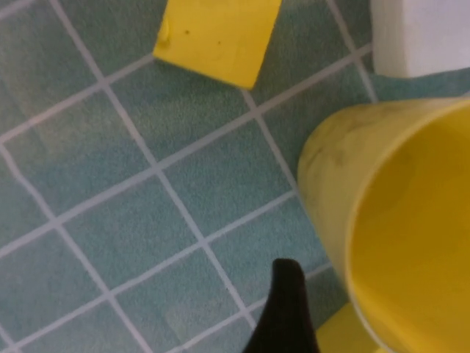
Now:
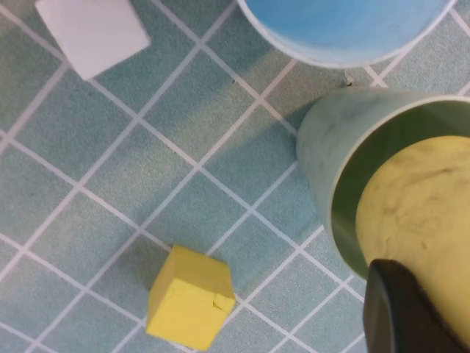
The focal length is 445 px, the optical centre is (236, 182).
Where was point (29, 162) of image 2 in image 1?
[258, 148]
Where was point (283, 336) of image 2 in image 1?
out of view
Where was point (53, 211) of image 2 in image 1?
[255, 208]
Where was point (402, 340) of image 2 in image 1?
on the gripper
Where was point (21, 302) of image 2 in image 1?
[171, 299]
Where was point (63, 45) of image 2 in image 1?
[407, 37]
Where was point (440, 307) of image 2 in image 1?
on the gripper
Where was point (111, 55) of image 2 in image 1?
[448, 64]
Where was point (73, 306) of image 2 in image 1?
[223, 322]
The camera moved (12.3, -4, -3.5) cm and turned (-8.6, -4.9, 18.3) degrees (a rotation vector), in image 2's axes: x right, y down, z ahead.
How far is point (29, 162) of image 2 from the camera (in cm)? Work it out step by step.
In image 1: (258, 148)
Lens distortion: small
With the camera's turn undone = (258, 148) rotated by (8.6, 4.9, -18.3) degrees = (274, 69)
Disparity in x = 274 - 29 = 245 px
Pixels from centre = 274 - 236 = 38 px
Depth = (focal length * move right - pixels from centre * move ahead) / disparity = (445 * 12.3 - 38 * (-3.5)) / 245 = (5473.5 - (-133)) / 245 = 5606.5 / 245 = 22.9 cm
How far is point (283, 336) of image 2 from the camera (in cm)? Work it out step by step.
In image 1: out of view, so can't triangulate
Depth by eye ~ 28.6 cm
